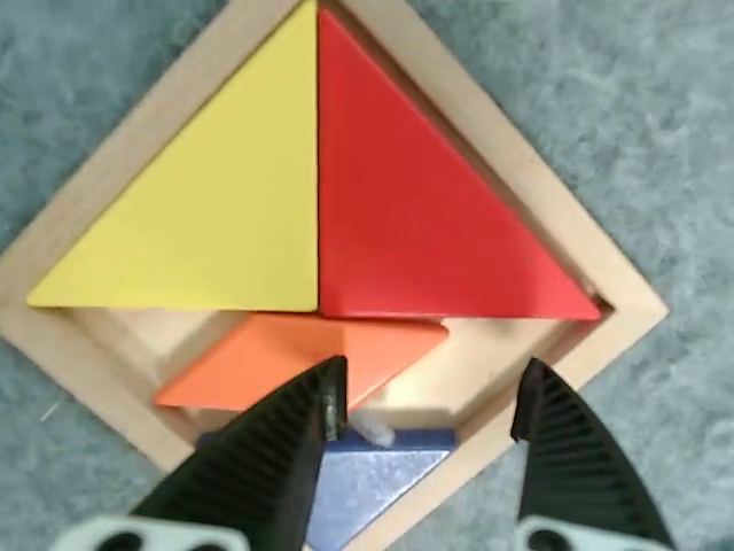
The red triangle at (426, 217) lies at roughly 119 mm from the camera.
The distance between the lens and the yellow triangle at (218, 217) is 118 mm.
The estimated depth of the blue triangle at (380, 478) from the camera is 135 mm.
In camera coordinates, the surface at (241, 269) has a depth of 121 mm.
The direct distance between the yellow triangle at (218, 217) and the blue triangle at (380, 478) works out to 77 mm.
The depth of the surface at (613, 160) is 128 mm.
